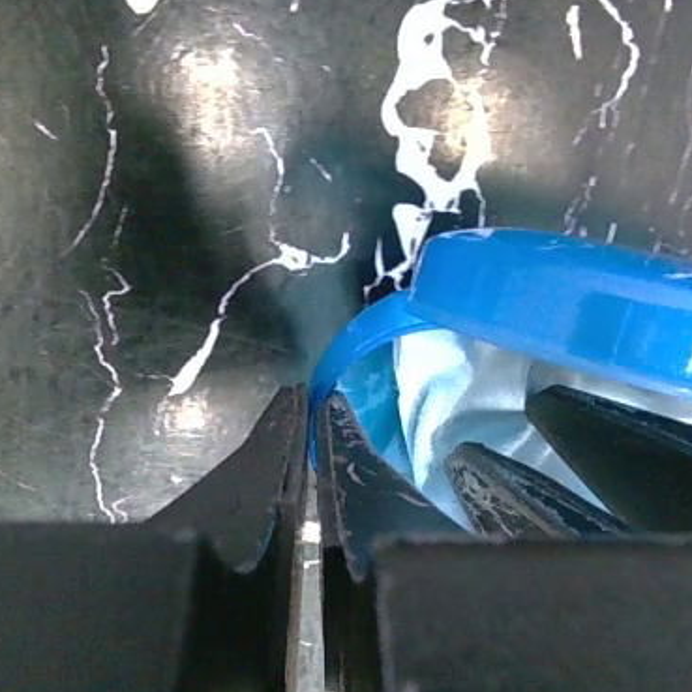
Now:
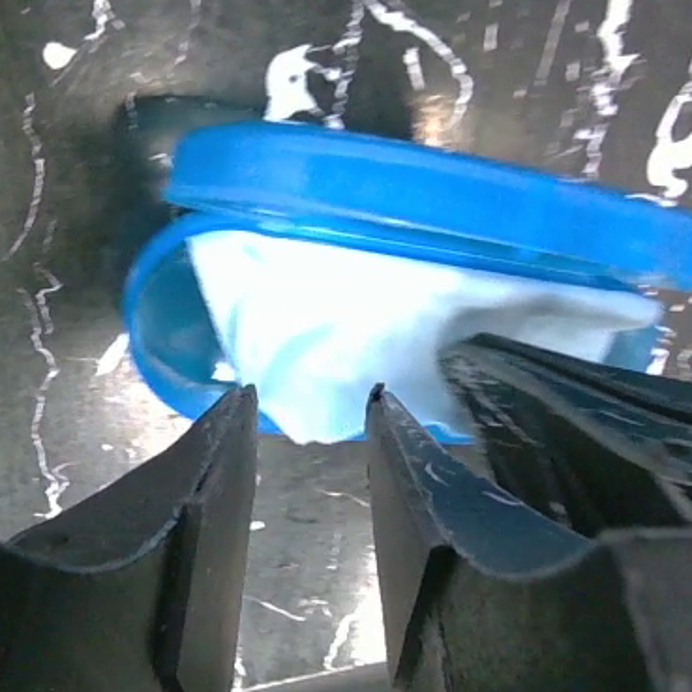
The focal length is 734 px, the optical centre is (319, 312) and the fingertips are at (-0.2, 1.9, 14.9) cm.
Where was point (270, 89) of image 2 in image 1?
[401, 51]
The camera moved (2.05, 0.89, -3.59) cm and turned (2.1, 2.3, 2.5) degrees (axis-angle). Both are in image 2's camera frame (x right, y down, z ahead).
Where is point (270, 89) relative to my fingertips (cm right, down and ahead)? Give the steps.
Same point in image 1: (401, 51)
Lens distortion: small
Corrected for the turn = (401, 51) rotated by (-2.1, -2.3, -2.5) degrees = (360, 79)
Parallax in x = 360 - 270 = 90 px
Pixels from centre = 360 - 319 = 41 px
Depth = (focal length · move right - pixels from centre · move ahead) / parallax = (734 · 2.05 - 41 · (-3.59)) / 90 = (1504.7 - (-147.19)) / 90 = 1651.89 / 90 = 18.4 cm
Right of the camera = (x - centre x) · depth / focal length = (270 - 319) · 18.4 / 734 = -1.2 cm
Down from the camera = (y - centre y) · depth / focal length = (89 - 312) · 18.4 / 734 = -5.6 cm
From the fingertips = (right, down, depth) - fingertips = (-1.2, -5.6, 18.4) - (-0.2, 1.9, 14.9) = (-1.0, -7.5, 3.5) cm
Would closing now pinch that exact spot? no
